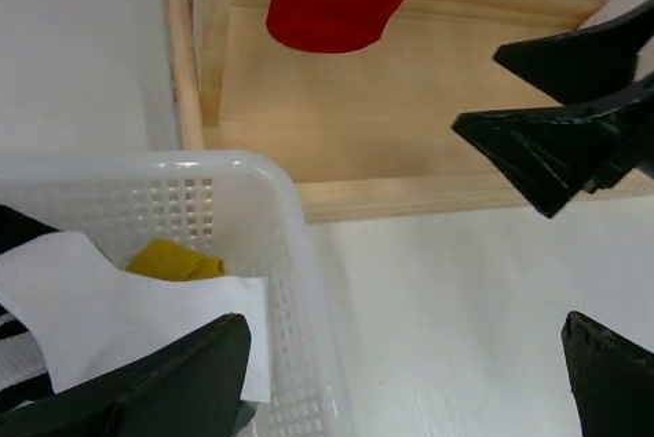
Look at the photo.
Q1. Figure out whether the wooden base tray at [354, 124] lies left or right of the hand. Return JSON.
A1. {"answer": "left"}

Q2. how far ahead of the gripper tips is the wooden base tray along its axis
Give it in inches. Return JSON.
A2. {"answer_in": 13.2}

